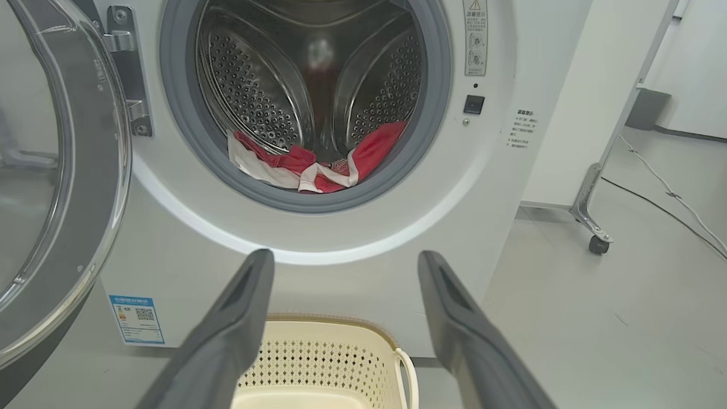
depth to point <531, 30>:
0.387 m.
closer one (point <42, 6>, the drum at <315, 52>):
Point <42, 6>.
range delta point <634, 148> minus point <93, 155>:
2.154 m.
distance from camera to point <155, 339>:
0.569 m.
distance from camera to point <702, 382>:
0.698 m.
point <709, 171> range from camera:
2.201 m.
